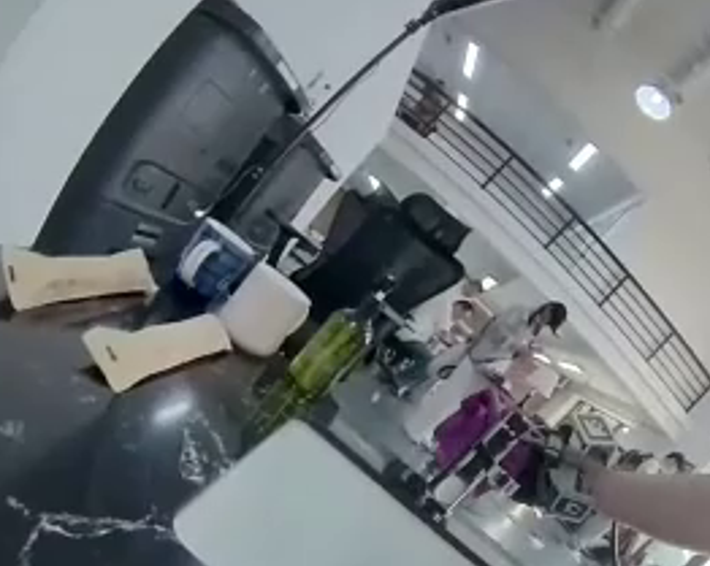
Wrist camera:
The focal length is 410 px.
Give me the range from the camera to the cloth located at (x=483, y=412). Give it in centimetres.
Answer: Looks like 54 centimeters.
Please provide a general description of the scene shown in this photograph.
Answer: The tilted view shows a dark, glossy tabletop holding two beige objects with flared ends, a white rounded item, a blue item and a translucent green object. Behind the table are a black office chair and a person wearing a dark cap near various items, including something purple. An upper level with a dark railing is visible in the background, beneath bright ceiling lights.
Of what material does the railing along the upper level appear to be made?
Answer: Dark metal.
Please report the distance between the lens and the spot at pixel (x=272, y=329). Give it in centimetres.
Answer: Estimated at 52 centimeters.
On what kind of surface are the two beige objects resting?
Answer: A dark, glossy tabletop with white veining.
